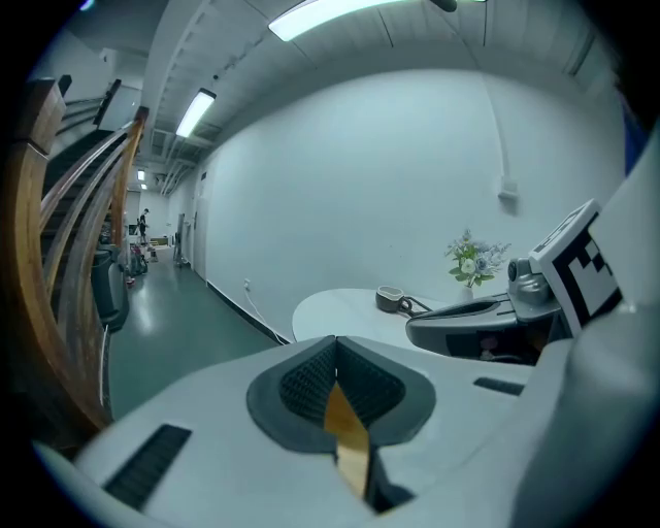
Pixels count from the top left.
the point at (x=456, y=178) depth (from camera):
566 mm
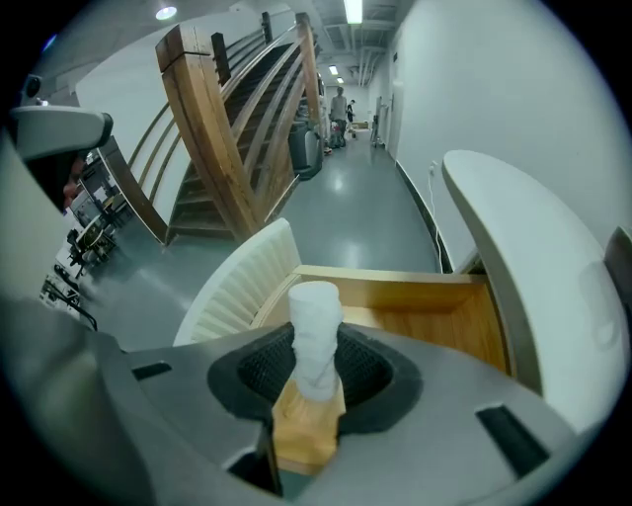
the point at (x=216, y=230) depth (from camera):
1103 mm
